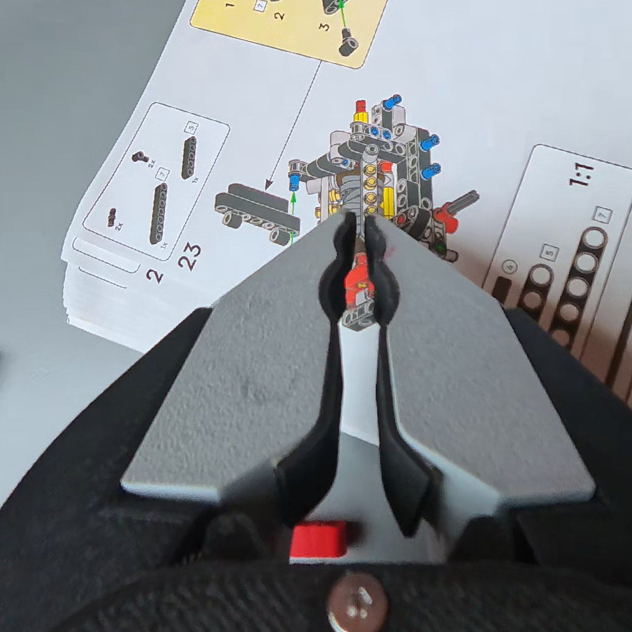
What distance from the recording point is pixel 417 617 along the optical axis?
0.052m

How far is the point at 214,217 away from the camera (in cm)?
17.7

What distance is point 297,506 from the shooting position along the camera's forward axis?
0.077 metres

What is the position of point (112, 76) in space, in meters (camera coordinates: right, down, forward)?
(-0.080, -0.097, 0.196)

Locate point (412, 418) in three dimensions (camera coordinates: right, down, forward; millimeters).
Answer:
(15, 15, 75)

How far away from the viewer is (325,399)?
0.079 metres

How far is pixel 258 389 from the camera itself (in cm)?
8.2

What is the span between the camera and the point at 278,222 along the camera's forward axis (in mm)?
170

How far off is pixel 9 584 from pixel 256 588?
2.9 centimetres

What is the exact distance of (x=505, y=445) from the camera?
0.070 metres

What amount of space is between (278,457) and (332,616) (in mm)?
22

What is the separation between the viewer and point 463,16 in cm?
15.6

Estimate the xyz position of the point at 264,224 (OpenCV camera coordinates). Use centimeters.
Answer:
(-1.7, -3.3, 17.1)

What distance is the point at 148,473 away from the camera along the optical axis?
7.2 centimetres
